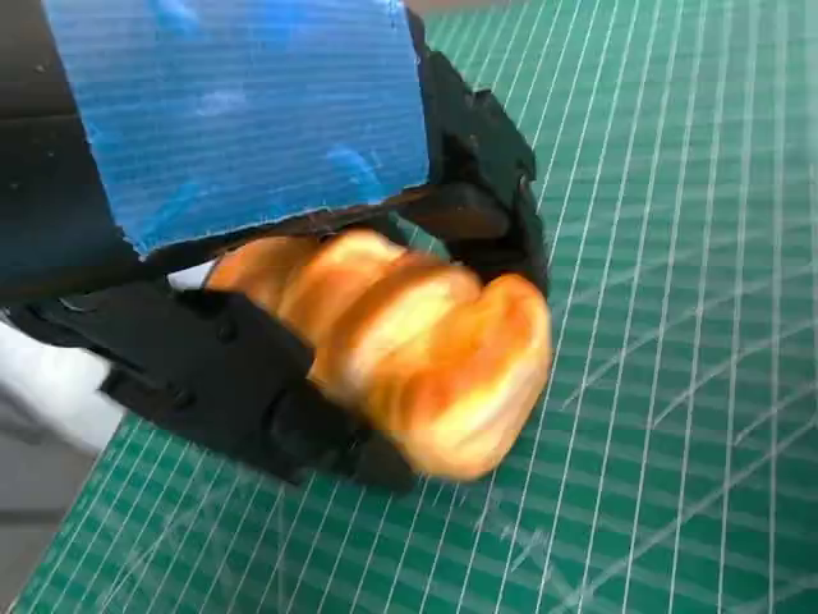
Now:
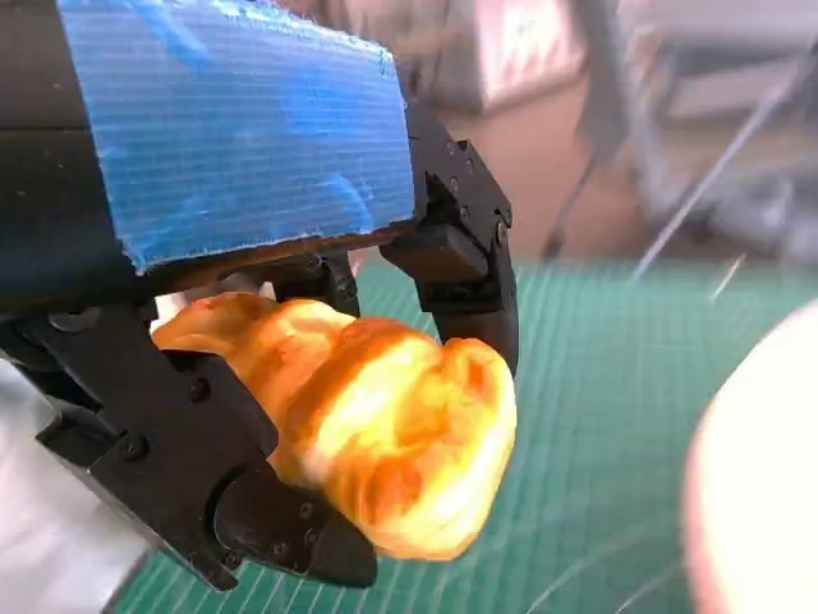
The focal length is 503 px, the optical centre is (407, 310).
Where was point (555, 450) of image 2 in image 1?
[623, 206]
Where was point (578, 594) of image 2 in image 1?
[651, 374]
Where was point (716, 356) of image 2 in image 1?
out of view
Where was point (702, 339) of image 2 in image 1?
out of view
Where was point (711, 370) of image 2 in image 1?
out of view
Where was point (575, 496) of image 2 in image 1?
[650, 259]
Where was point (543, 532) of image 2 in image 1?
[605, 306]
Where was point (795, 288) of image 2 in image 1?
out of view
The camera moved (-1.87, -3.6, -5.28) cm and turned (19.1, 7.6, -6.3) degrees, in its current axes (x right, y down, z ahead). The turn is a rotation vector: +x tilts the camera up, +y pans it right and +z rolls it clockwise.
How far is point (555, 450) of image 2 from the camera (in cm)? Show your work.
Match in image 1: (623, 206)
Lens distortion: small
Corrected for the turn = (623, 206) rotated by (-19.1, -7.6, 6.3) degrees = (547, 396)
Parallax in y = 396 − 450 = -54 px
Pixels from centre = 396 − 310 = 86 px
Depth = (focal length × move down − pixels from centre × move ahead) / parallax = (503 × (-3.6) − 86 × (-5.28)) / (-54) = (-1810.8 − (-454.08)) / (-54) = -1356.72 / (-54) = 25.1 cm
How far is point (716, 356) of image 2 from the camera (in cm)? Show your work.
Match in image 1: out of view, so can't triangulate
Depth ≈ 27.4 cm
